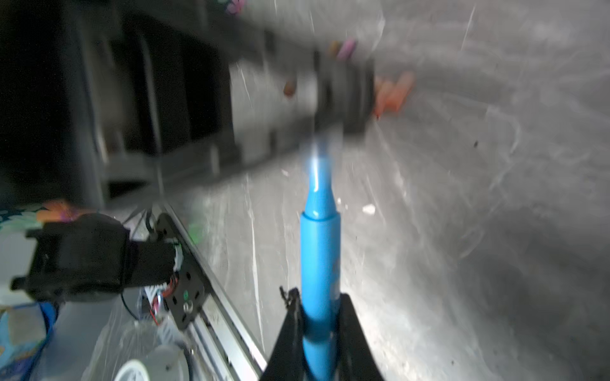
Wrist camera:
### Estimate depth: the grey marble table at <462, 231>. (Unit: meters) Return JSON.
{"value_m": 0.178}

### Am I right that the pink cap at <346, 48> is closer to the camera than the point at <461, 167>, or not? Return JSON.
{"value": false}

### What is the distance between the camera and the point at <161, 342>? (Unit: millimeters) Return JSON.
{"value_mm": 315}

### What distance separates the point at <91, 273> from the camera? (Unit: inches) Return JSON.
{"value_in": 9.4}

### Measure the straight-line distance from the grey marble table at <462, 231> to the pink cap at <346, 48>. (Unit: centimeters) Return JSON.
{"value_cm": 24.6}

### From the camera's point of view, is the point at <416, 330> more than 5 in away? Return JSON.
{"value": true}

